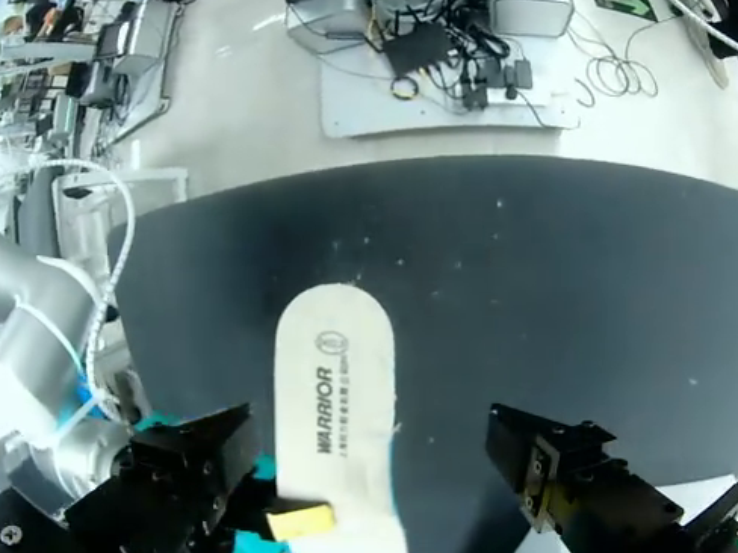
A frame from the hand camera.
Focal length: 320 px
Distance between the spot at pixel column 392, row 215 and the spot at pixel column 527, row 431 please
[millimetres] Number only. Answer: 232
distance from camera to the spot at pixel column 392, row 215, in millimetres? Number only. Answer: 285
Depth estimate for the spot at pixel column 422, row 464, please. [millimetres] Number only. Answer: 335
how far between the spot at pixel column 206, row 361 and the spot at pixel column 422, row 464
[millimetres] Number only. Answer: 341
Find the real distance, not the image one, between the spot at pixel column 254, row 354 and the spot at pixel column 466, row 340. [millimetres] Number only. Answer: 260
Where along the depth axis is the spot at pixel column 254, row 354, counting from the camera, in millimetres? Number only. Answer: 383
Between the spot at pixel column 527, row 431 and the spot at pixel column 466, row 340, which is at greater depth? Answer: spot at pixel column 466, row 340
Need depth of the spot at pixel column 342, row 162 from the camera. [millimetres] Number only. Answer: 1044
